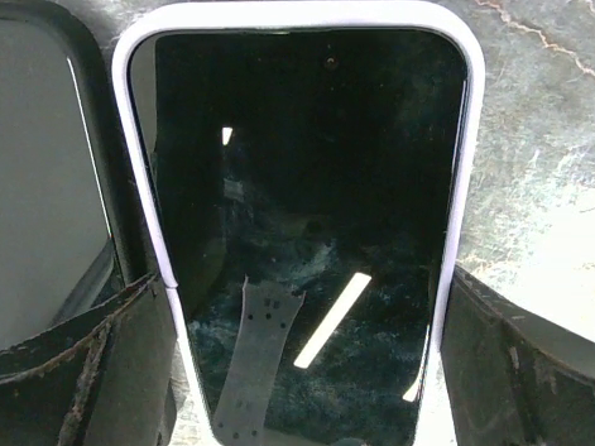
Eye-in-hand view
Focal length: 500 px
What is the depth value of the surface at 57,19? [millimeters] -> 109mm
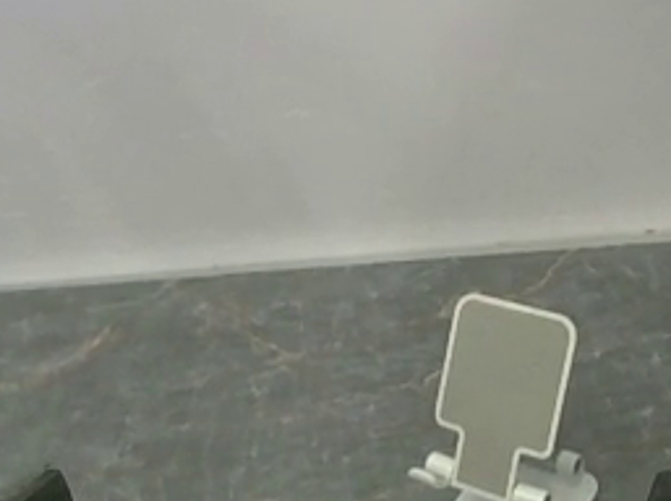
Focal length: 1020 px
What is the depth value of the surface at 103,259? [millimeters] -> 845mm
